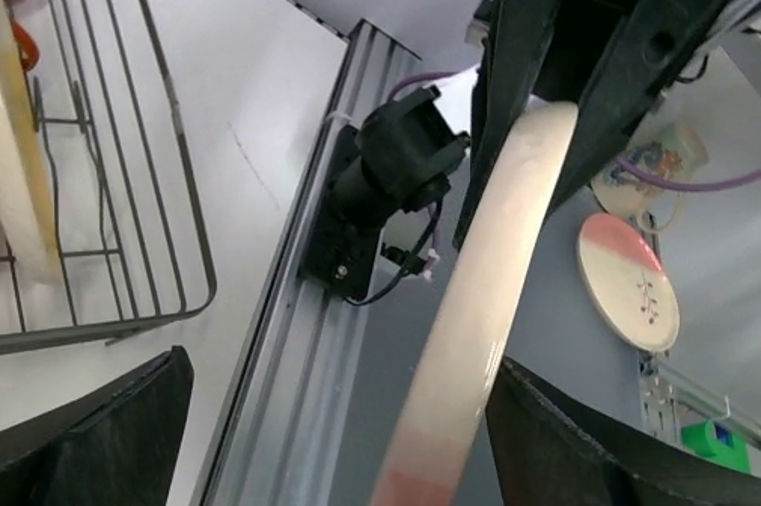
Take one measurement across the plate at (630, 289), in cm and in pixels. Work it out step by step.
Actual size ≈ 20.9 cm
Opposite edges: (594, 216), (661, 351)
Size in the image = √((661 − 594)² + (351 − 216)²) = 151 px
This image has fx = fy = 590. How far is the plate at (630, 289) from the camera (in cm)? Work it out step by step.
Distance = focal length × actual size / size in the image = 590 × 20.9 / 151 = 81.7 cm
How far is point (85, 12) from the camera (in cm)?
50.9
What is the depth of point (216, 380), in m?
0.45
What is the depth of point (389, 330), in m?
0.57
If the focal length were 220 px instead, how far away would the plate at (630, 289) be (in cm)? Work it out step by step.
Distance = focal length × actual size / size in the image = 220 × 20.9 / 151 = 30.5 cm
